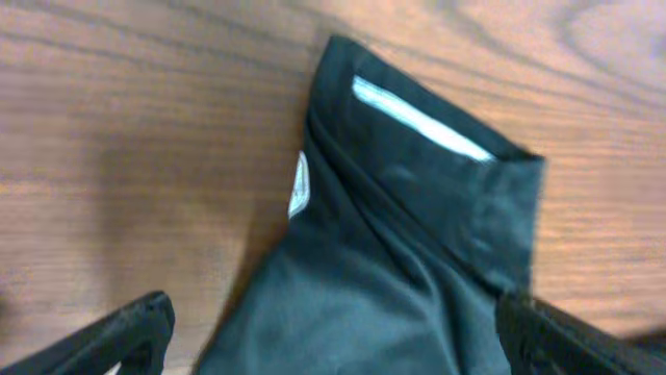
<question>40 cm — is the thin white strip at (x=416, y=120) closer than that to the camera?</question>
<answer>yes</answer>
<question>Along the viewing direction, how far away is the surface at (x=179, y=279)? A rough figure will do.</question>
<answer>14 cm</answer>
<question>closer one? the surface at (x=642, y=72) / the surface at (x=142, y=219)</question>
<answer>the surface at (x=142, y=219)</answer>
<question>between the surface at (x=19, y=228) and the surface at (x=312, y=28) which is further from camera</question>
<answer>the surface at (x=312, y=28)</answer>
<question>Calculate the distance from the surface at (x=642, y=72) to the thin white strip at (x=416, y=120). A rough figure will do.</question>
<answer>20 cm</answer>
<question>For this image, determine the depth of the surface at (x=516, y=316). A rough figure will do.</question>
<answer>9 cm</answer>
